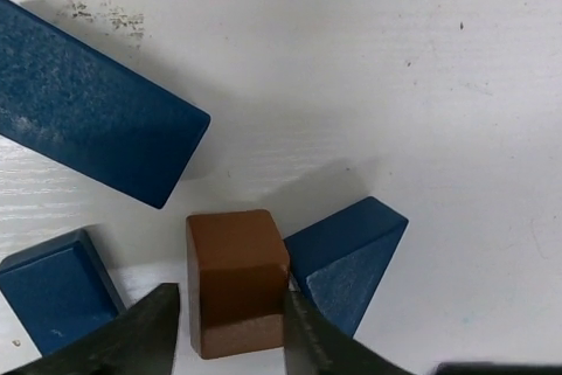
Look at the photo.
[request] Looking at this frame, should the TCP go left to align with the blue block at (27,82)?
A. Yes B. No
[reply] A.
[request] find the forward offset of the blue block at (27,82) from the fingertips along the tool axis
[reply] 1.8 centimeters.
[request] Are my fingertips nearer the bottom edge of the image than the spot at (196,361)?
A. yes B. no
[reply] B.
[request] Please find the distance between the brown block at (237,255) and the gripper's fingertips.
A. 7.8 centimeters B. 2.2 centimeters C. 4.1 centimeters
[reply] B.
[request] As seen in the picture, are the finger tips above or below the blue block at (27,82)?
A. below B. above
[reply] A.
